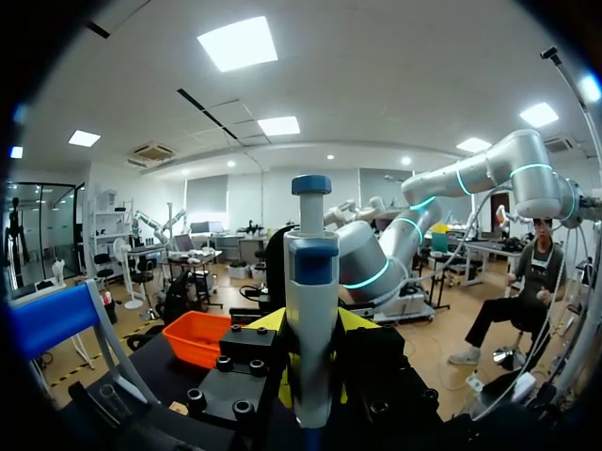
Could you estimate how far the spot at pixel (x=198, y=334) is from the camera? Roughly is fine.
0.5 m
How far does the camera sit from the spot at pixel (x=174, y=125)? Roughly is fine.
2.1 m
What's the distance from my viewpoint to the orange tray located at (x=198, y=336)? Roughly is fine.
0.5 m
So how far away from us is the spot at pixel (x=241, y=224) in this picture? Roughly is fine.
5.3 m
